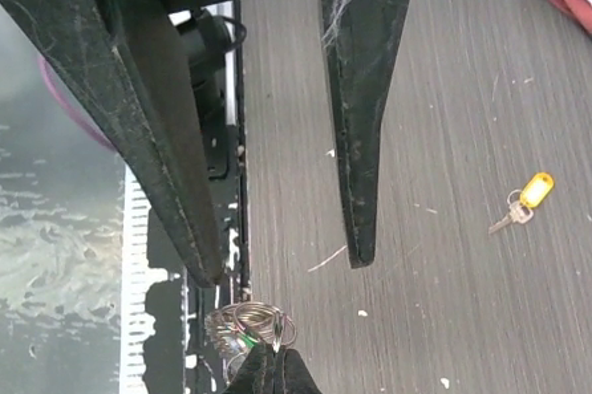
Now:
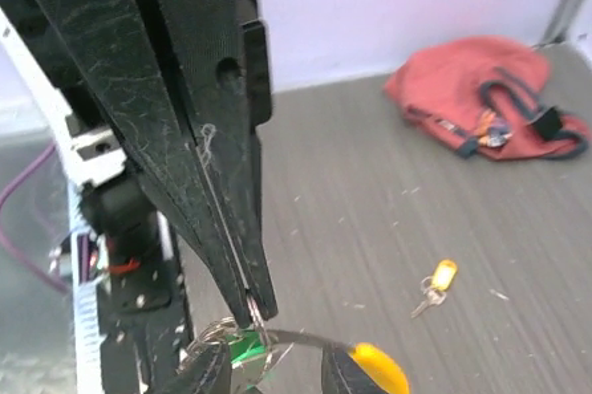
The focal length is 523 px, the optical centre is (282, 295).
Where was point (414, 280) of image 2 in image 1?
[501, 191]
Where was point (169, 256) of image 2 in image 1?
[232, 121]
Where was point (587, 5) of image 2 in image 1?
out of view
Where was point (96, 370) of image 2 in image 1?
[142, 237]
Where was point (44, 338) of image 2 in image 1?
[93, 195]
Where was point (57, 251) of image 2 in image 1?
hidden
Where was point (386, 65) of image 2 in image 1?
out of view
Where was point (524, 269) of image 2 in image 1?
out of view
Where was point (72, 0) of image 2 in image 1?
moved
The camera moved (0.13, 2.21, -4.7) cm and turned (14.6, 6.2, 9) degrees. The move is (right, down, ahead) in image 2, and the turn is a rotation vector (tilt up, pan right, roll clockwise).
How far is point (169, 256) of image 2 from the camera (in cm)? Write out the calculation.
Match in image 1: (232, 121)
Lens distortion: small
Corrected for the turn = (232, 121) rotated by (-14.6, -6.2, -9) degrees = (162, 272)
Parallax in y = 272 − 256 = 16 px
Pixels from centre = 272 − 295 = -23 px
Depth = (focal length × move down − pixels from centre × move ahead) / parallax = (523 × 2.21 − (-23) × (-4.7)) / 16 = (1155.83 − 108.1) / 16 = 1047.73 / 16 = 65.5 cm
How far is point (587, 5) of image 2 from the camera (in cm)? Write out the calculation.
Match in image 1: out of view, so can't triangulate
Estimated depth ≈ 84.2 cm
